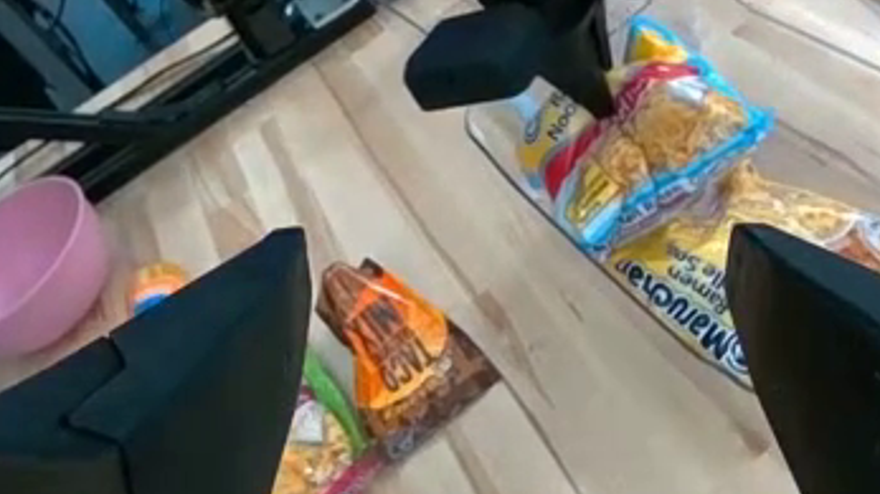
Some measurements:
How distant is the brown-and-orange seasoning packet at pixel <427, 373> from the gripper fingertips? 38.8 cm
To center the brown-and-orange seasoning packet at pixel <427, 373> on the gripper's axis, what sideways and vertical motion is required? left 3.0 cm, then down 24.2 cm
